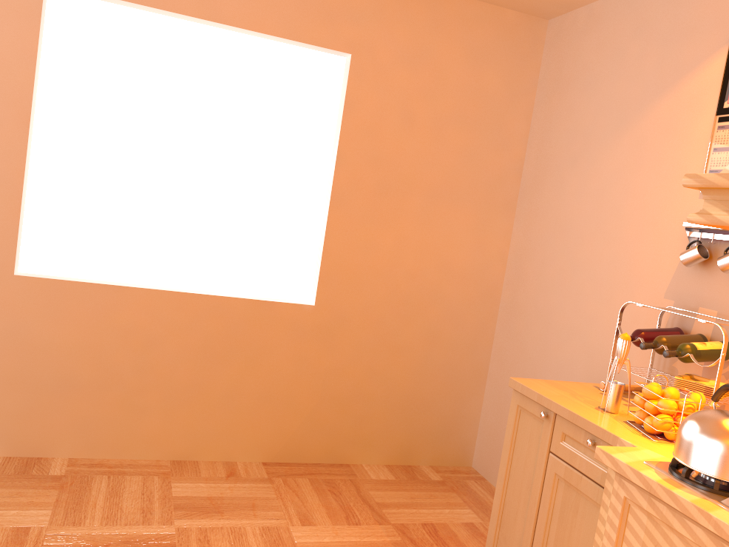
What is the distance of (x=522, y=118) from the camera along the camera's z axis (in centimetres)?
384

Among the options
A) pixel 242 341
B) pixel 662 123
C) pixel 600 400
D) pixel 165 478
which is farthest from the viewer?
pixel 242 341

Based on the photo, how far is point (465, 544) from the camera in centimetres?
304

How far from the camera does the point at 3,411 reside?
3.18 metres

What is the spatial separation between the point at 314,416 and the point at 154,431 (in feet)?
2.80

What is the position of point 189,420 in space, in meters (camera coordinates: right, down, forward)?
(-0.92, 0.77, 3.47)

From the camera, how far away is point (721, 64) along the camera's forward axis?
2.59 meters

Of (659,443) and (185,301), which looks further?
(185,301)

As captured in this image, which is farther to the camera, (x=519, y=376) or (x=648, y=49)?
(x=519, y=376)

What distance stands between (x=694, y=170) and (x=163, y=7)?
2515mm

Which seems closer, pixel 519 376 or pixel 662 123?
pixel 662 123

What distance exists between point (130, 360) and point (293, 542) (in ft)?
4.10

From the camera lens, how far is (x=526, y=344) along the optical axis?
3.65 metres

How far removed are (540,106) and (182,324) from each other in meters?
2.34

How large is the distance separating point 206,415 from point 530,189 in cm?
220

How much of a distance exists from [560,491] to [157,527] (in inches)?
65.4

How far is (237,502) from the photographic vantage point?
311cm

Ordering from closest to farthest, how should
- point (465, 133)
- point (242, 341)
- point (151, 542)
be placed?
1. point (151, 542)
2. point (242, 341)
3. point (465, 133)

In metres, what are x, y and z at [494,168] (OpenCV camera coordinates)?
(0.76, -0.61, 3.82)

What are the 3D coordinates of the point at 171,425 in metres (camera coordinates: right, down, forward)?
(-1.01, 0.80, 3.44)

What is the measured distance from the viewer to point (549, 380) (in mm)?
2685

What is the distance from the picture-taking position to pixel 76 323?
323cm

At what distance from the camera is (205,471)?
3399mm
